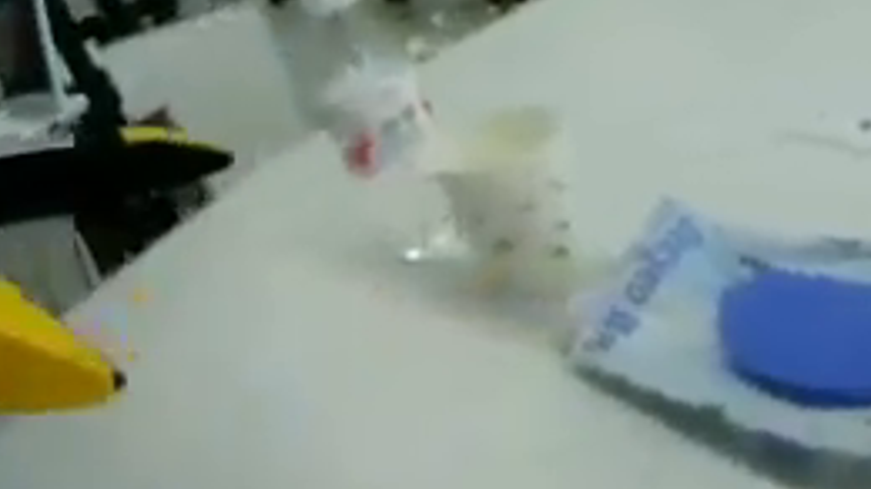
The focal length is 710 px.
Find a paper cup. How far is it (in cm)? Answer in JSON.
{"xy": [507, 172], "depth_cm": 31.6}
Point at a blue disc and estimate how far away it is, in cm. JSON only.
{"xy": [812, 339], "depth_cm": 26.4}
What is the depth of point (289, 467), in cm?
31.5
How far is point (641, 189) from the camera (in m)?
0.42
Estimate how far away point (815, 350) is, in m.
0.26
